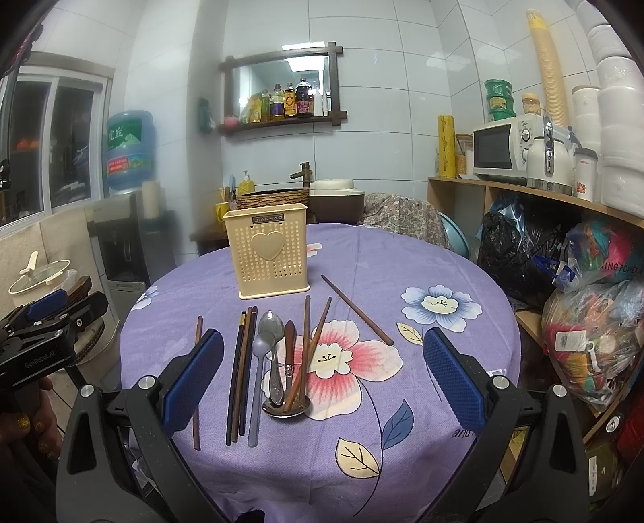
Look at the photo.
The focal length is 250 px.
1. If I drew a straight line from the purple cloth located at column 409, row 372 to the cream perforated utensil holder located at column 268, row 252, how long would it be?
A straight line from the purple cloth located at column 409, row 372 to the cream perforated utensil holder located at column 268, row 252 would be 28.9 cm long.
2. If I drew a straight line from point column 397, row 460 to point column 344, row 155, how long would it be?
A straight line from point column 397, row 460 to point column 344, row 155 would be 144.6 cm long.
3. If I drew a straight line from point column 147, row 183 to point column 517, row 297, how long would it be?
A straight line from point column 147, row 183 to point column 517, row 297 would be 148.5 cm long.
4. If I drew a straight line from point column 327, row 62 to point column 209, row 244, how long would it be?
A straight line from point column 327, row 62 to point column 209, row 244 would be 126.9 cm long.
